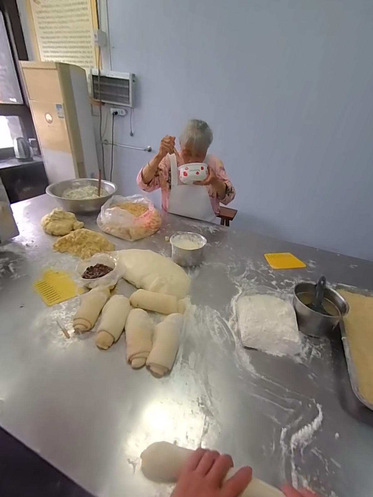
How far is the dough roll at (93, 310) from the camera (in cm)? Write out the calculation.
Edge pixels: (100, 286), (76, 333)
Physical size ≈ 16.7 cm
Size in the image = sqrt((100 - 76)^2 + (333 - 286)^2) = 53 px
Focal length ≈ 240 px
Distance = focal length * physical size / size in the image = 240 * 16.7 / 53 = 75.6 cm
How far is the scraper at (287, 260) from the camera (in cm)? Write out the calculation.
Edge pixels: (264, 254), (306, 266)
Physical size ≈ 20.1 cm
Size in the image = sqrt((306 - 264)^2 + (266 - 254)^2) = 44 px
Distance = focal length * physical size / size in the image = 240 * 20.1 / 44 = 109.6 cm
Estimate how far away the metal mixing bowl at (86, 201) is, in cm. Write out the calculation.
Edge pixels: (45, 192), (117, 189)
Physical size ≈ 43.7 cm
Size in the image = sqrt((117 - 45)^2 + (192 - 189)^2) = 72 px
Distance = focal length * physical size / size in the image = 240 * 43.7 / 72 = 145.7 cm
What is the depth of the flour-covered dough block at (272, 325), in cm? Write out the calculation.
Edge pixels: (237, 325), (297, 325)
Physical size ≈ 18.7 cm
Size in the image = 297 - 237 = 60 px
Distance = focal length * physical size / size in the image = 240 * 18.7 / 60 = 74.8 cm
